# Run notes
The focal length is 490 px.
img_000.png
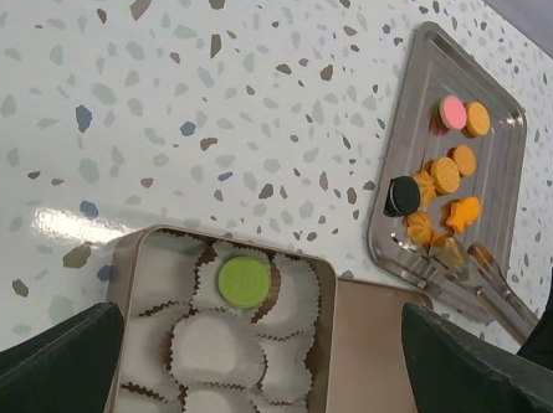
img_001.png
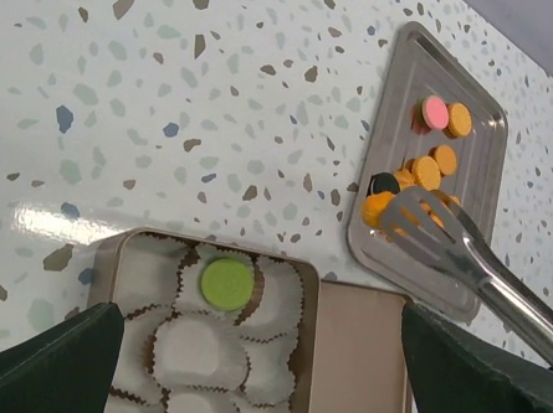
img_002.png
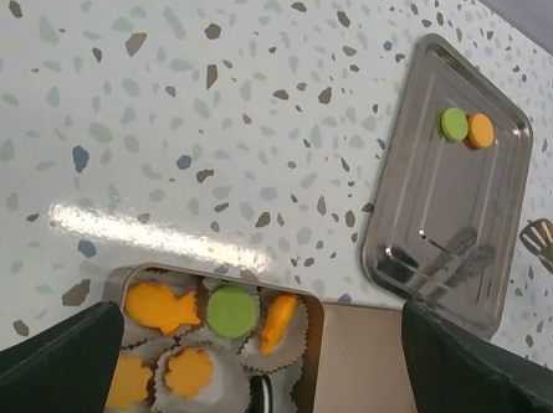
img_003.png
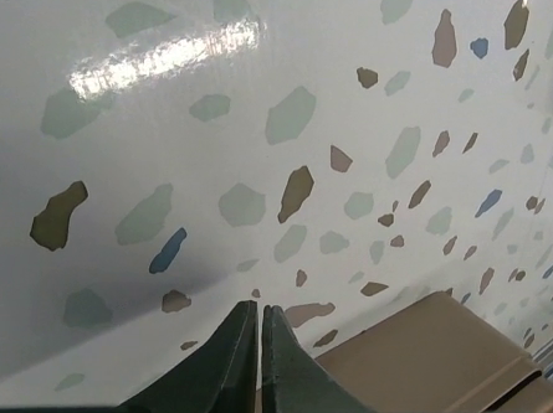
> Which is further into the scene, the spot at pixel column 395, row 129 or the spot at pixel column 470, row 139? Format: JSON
{"result": "spot at pixel column 470, row 139"}
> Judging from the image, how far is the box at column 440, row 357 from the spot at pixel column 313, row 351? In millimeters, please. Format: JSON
{"result_mm": 60}
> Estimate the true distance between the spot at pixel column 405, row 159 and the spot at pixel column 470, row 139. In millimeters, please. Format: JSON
{"result_mm": 39}
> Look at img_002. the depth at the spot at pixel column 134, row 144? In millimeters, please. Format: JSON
{"result_mm": 420}
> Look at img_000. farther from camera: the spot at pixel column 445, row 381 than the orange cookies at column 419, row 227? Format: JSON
{"result": false}
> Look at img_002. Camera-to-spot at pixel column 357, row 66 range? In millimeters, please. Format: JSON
{"result_mm": 570}
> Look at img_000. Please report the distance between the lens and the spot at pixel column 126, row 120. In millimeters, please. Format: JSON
{"result_mm": 406}
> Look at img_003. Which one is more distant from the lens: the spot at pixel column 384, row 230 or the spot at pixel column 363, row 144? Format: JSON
{"result": "spot at pixel column 384, row 230"}
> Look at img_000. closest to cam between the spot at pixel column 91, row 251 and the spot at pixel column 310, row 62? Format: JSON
{"result": "spot at pixel column 91, row 251"}
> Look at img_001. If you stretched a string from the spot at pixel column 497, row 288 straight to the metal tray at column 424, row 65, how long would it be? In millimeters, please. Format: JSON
{"result_mm": 420}
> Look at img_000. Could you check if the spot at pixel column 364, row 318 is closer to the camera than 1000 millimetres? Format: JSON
{"result": true}
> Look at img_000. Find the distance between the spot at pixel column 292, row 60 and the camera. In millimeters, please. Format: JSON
{"result_mm": 516}
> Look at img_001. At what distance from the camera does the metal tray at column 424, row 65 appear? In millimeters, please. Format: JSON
{"result_mm": 662}
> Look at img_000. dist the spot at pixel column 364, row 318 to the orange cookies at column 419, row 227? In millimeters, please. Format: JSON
{"result_mm": 133}
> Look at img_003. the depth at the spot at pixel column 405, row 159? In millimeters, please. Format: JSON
{"result_mm": 186}
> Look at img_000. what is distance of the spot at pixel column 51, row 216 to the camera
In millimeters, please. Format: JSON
{"result_mm": 363}
